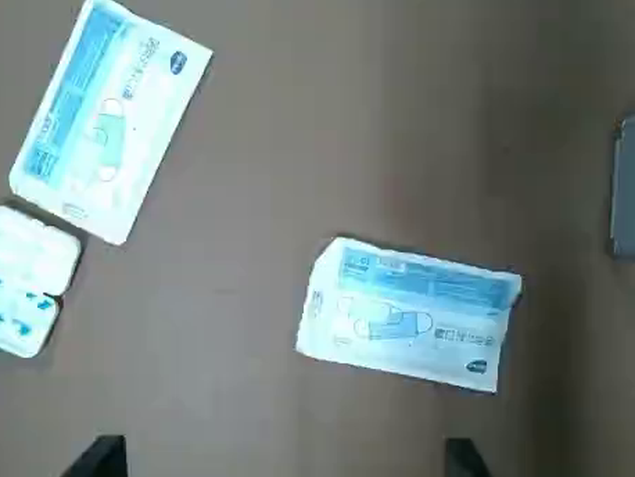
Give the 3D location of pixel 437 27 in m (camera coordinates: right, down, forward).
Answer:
(0.134, -0.236, 0.614)

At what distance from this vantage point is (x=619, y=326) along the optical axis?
0.64m

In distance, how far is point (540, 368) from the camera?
0.64 meters

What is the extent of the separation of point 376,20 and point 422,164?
168 millimetres

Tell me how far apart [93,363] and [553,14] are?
26.33 inches

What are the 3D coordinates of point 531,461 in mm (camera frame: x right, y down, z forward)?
(266, 276, 647)

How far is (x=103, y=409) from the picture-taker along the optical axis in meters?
0.64

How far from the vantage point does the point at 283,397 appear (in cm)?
64.0

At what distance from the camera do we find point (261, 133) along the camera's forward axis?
62.2 centimetres

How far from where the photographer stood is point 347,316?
622mm

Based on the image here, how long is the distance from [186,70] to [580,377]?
1.929ft

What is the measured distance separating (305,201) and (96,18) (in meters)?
0.31

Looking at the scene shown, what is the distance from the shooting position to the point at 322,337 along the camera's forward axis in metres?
0.63

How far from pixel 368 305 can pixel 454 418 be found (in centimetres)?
17.9

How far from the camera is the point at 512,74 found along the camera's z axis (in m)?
0.62

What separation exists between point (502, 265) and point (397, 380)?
185 millimetres

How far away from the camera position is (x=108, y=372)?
636 mm

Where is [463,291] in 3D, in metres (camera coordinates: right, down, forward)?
(0.170, 0.063, 0.623)
